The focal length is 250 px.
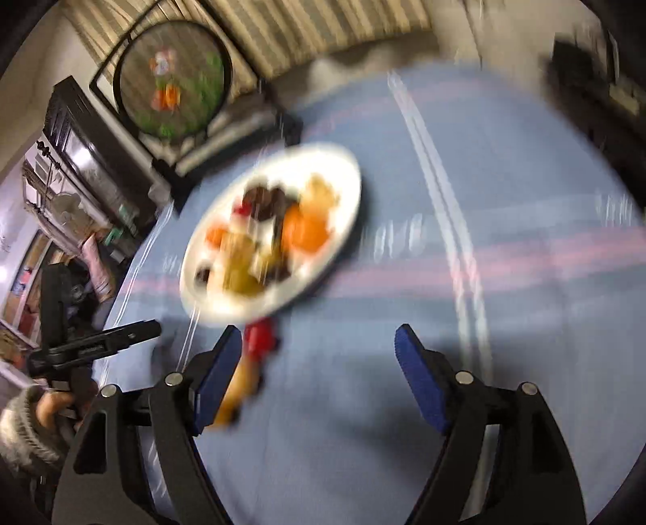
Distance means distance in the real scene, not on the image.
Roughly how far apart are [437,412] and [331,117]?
492mm

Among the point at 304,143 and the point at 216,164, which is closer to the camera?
the point at 304,143

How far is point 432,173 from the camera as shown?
0.751ft

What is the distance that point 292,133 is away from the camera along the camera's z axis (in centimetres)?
42.9

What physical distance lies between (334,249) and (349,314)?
54 millimetres

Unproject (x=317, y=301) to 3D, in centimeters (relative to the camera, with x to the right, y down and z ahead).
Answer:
(-0.2, 3.3, 21.6)

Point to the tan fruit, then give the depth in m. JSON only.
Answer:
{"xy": [238, 387], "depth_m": 0.180}

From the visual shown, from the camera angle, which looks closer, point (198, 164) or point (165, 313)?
point (165, 313)

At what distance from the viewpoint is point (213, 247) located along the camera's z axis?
0.30 meters

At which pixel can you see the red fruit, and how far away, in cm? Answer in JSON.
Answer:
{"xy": [260, 337], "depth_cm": 19.9}

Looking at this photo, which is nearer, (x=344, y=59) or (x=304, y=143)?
(x=304, y=143)

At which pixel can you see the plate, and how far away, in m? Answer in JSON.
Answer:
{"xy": [343, 161], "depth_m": 0.270}

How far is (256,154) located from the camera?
50.7 centimetres

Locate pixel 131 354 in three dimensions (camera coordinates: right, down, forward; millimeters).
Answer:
(-322, 155, 313)

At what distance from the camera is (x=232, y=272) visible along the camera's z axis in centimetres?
22.9

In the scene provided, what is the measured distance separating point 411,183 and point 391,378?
0.19 meters

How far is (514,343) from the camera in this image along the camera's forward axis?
0.384 feet

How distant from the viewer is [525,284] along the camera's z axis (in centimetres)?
13.0

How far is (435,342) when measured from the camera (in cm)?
14.8
